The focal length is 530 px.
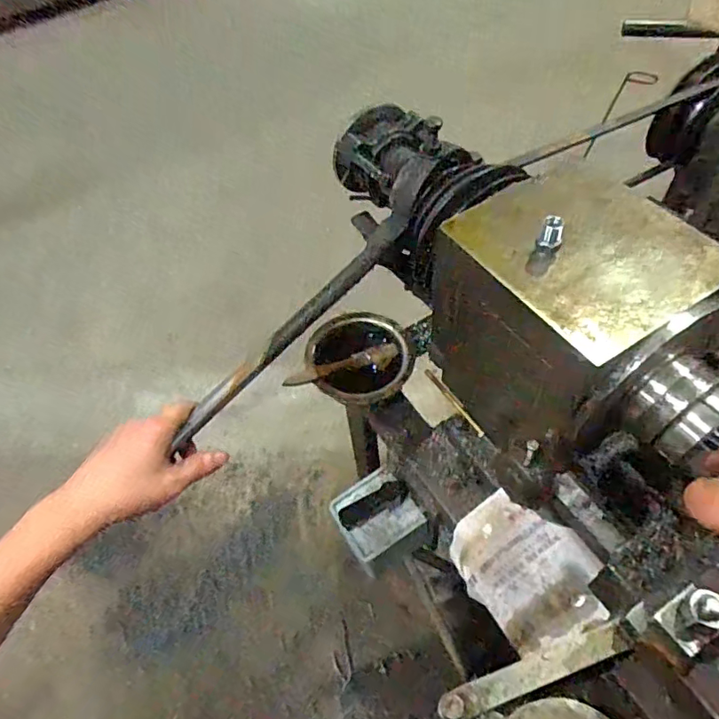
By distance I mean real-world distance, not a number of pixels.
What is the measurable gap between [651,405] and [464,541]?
0.285 metres

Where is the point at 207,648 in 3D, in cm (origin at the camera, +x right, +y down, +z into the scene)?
(-35.3, 66.9, 123.8)

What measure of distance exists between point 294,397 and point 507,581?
3.251 feet

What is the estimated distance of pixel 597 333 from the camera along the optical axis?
1.186 ft

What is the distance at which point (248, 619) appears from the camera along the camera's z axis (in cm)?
127.9

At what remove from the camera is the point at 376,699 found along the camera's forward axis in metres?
1.159

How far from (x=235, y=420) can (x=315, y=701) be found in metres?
0.682

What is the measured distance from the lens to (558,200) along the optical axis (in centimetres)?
43.6

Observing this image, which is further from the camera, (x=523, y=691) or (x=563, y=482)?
(x=563, y=482)

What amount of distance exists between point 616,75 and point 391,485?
51.49 inches

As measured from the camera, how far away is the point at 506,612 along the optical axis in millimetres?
552

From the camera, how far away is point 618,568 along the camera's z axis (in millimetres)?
419

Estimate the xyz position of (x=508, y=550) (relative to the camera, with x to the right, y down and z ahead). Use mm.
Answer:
(156, 201, 561)

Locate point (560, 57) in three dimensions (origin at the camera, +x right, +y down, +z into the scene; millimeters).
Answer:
(522, -785, 1388)

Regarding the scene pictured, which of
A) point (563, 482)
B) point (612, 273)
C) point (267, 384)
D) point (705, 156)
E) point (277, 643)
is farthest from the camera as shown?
point (267, 384)

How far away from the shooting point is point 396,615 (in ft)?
4.091

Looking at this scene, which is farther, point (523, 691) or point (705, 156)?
point (705, 156)

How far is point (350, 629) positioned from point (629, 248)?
3.742 ft

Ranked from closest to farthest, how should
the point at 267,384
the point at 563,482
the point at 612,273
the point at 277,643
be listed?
the point at 612,273 → the point at 563,482 → the point at 277,643 → the point at 267,384

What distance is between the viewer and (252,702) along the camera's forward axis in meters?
1.194

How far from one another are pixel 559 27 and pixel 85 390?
1.479m

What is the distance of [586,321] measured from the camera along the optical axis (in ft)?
1.207

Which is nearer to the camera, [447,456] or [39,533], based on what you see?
[39,533]
